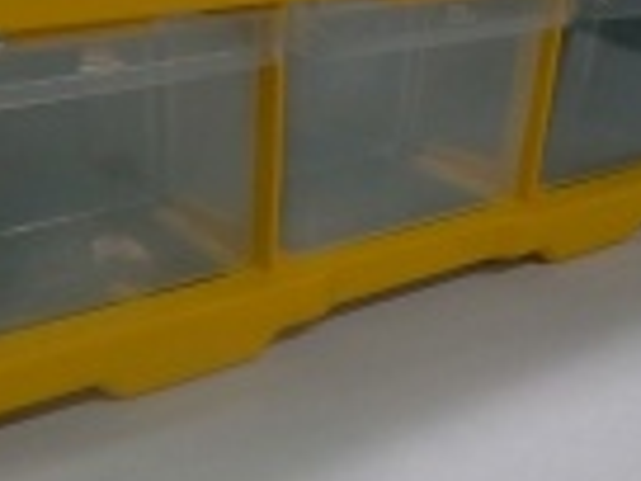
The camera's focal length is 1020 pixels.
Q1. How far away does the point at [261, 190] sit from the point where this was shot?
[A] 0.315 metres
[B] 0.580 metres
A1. [A]

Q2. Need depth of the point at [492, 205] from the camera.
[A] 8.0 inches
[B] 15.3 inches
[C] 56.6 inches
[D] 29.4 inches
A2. [B]

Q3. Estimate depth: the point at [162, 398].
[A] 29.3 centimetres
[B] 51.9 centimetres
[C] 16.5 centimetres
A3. [A]

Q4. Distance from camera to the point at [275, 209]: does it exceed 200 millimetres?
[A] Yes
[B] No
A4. [A]

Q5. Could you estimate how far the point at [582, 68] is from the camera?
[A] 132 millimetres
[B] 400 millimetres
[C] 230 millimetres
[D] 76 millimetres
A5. [B]

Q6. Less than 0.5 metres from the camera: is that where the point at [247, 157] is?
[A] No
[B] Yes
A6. [B]

